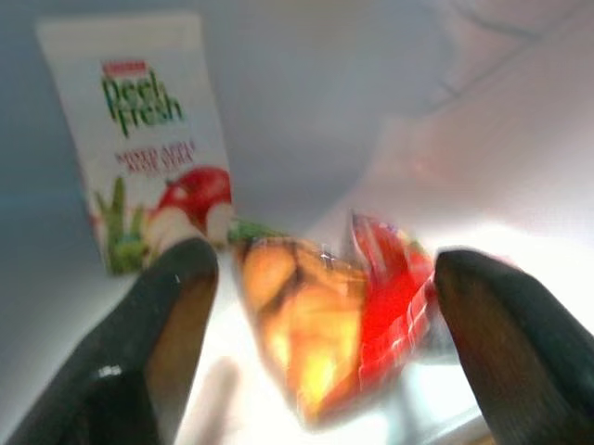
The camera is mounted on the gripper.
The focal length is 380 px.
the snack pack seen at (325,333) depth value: 12.9 centimeters
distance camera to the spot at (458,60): 29.5 centimeters
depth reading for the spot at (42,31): 14.5 centimeters
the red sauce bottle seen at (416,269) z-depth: can't see any red sauce bottle
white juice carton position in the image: (149,149)
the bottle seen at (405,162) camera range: not found
